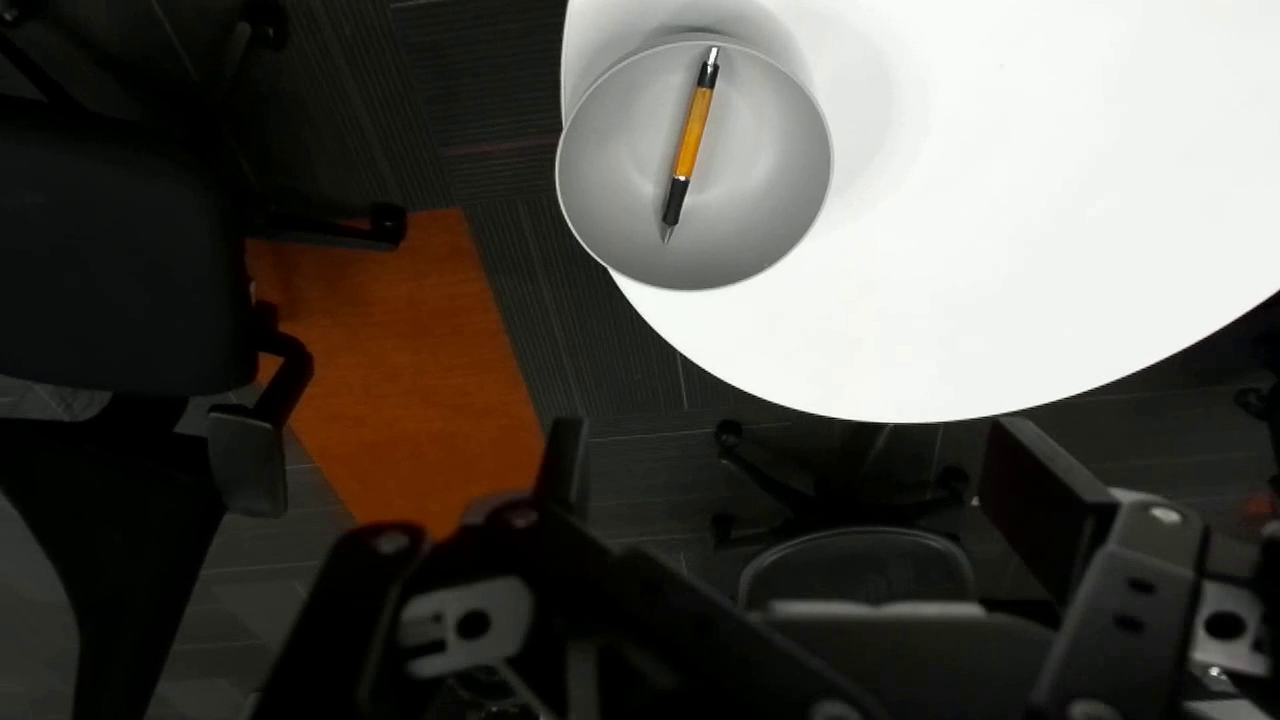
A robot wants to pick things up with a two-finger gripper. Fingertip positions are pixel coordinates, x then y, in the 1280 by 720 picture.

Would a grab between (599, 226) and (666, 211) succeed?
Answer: No

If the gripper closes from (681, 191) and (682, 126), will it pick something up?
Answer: No

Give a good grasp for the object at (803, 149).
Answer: [[657, 148], [715, 141]]

